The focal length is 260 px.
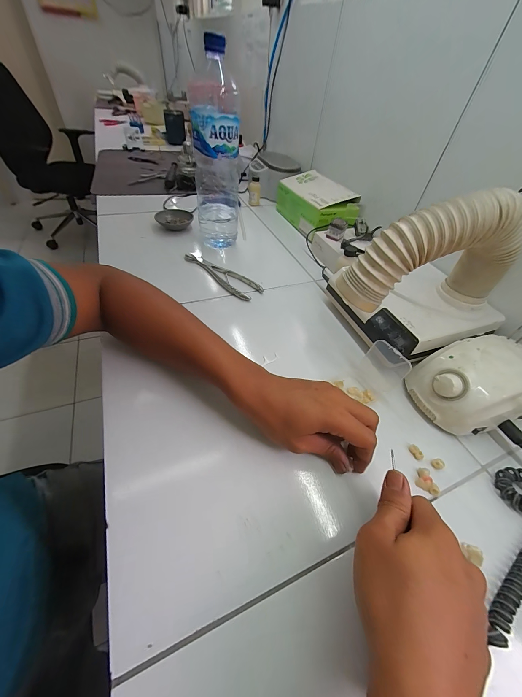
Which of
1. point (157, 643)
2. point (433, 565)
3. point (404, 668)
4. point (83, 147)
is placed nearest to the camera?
point (404, 668)

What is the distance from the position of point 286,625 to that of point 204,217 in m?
0.676

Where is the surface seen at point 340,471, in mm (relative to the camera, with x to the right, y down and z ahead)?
(87, 133, 283)

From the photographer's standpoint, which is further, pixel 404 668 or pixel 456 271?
pixel 456 271

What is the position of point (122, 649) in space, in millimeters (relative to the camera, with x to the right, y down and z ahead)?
(-102, 223, 194)

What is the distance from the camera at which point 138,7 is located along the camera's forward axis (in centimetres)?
164.2

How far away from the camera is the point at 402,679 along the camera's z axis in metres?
0.136

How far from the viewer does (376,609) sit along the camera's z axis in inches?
6.38

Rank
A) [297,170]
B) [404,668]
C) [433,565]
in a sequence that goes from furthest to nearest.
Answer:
[297,170] > [433,565] > [404,668]

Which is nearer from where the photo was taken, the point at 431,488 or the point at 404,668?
the point at 404,668

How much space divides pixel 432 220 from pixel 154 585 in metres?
0.430

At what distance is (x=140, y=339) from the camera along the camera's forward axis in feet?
1.092

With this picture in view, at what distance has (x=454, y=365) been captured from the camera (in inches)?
12.77

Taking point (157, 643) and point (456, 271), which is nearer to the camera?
point (157, 643)

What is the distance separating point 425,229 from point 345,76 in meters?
0.671

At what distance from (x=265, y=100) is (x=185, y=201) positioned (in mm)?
511

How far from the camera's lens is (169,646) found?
197 mm

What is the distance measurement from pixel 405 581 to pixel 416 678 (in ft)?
0.131

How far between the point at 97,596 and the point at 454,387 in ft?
2.005

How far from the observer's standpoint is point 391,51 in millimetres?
567

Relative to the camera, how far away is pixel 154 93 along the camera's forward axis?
1702 mm

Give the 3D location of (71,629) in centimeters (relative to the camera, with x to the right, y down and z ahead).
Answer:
(-25.6, 38.0, 35.6)

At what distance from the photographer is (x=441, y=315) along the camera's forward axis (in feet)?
1.309
